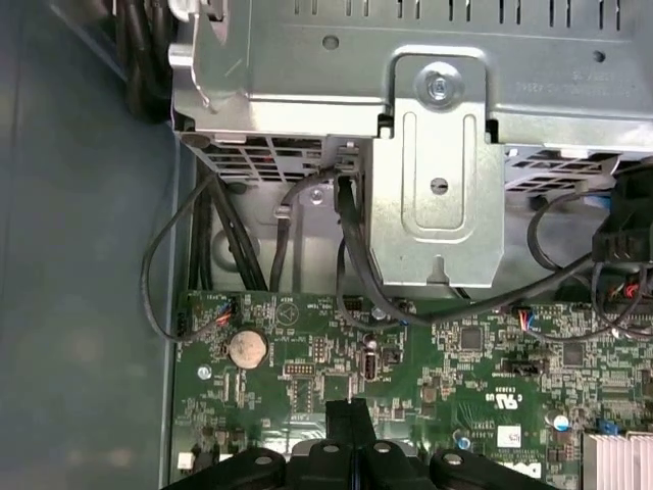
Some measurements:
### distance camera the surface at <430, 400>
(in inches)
around 8.7 inches

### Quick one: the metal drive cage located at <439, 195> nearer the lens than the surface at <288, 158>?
yes

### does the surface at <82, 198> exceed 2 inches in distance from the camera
yes

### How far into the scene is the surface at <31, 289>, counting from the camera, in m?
around 0.104 meters

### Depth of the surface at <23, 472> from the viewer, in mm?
around 106 millimeters

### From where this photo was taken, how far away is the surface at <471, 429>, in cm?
around 22.1 centimeters

